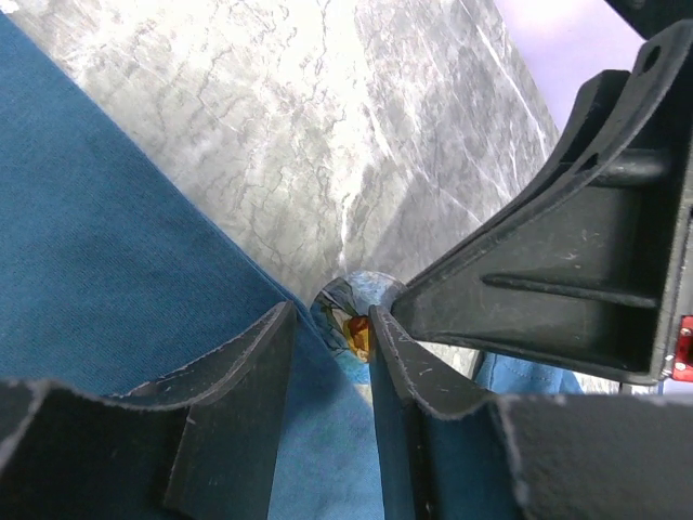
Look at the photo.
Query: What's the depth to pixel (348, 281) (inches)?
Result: 6
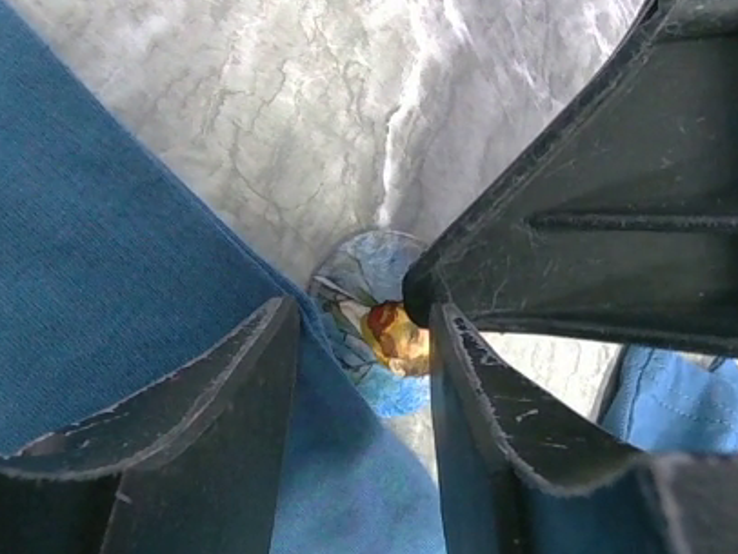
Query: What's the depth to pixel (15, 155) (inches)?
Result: 5
